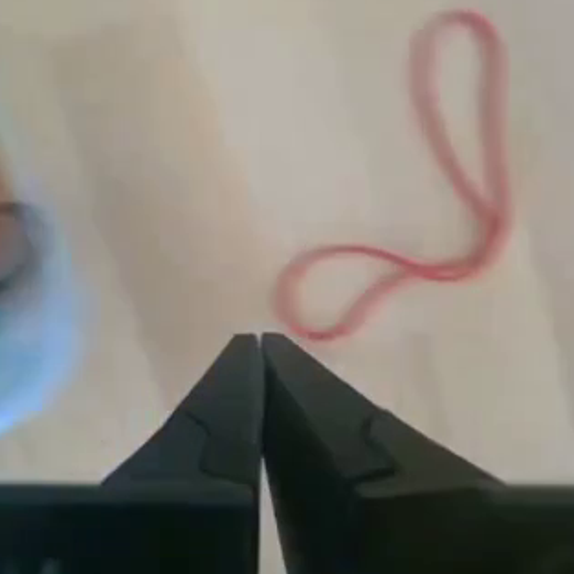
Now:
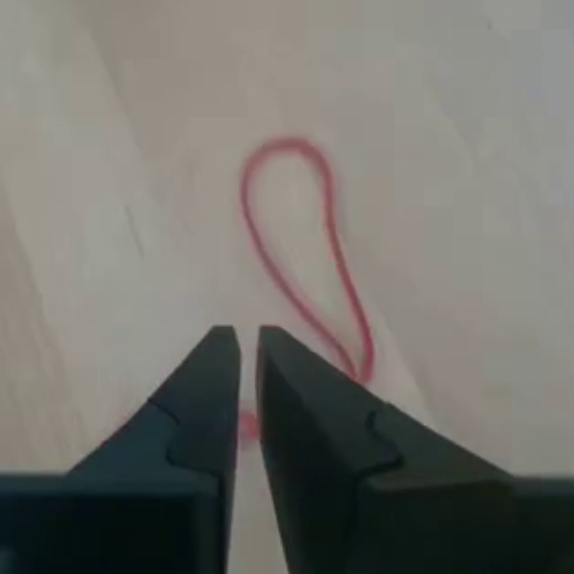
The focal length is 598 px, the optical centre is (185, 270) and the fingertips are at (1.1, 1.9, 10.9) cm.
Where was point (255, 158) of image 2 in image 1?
[429, 29]
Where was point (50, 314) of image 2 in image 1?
[235, 157]
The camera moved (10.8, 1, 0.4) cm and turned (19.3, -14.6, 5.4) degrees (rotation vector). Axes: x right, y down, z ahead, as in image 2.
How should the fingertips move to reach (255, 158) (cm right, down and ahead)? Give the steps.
Match in image 1: (429, 29)
Lens distortion: small
Corrected for the turn = (429, 29) rotated by (-19.3, 14.6, -5.4) degrees = (584, 196)
Shift in x = 584 - 255 = 329 px
Pixels from centre = 584 - 185 = 399 px
Depth = (focal length * move right - pixels from centre * move ahead) / shift = (598 * 10.8 - 399 * 0.4) / 329 = (6458.4 - 159.6) / 329 = 6298.8 / 329 = 19.1 cm
Right of the camera = (x - centre x) * depth / focal length = (255 - 185) * 19.1 / 598 = 2.2 cm
Down from the camera = (y - centre y) * depth / focal length = (158 - 270) * 19.1 / 598 = -3.6 cm
Offset = (right, down, depth) - fingertips = (2.2, -3.6, 19.1) - (1.1, 1.9, 10.9) = (1.1, -5.5, 8.2) cm
Between the fingers? no
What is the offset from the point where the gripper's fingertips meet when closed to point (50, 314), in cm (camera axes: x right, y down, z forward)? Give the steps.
Match in image 1: (235, 157)
Lens distortion: small
Corrected for the turn = (235, 157) rotated by (-19.3, 14.6, -5.4) degrees = (394, 349)
Shift in x = 394 - 50 = 344 px
Pixels from centre = 394 - 185 = 209 px
Depth = (focal length * move right - pixels from centre * move ahead) / shift = (598 * 10.8 - 209 * 0.4) / 344 = (6458.4 - 83.6) / 344 = 6374.8 / 344 = 18.5 cm
Right of the camera = (x - centre x) * depth / focal length = (50 - 185) * 18.5 / 598 = -4.2 cm
Down from the camera = (y - centre y) * depth / focal length = (314 - 270) * 18.5 / 598 = 1.4 cm
Offset = (right, down, depth) - fingertips = (-4.2, 1.4, 18.5) - (1.1, 1.9, 10.9) = (-5.3, -0.5, 7.6) cm
Between the fingers? no
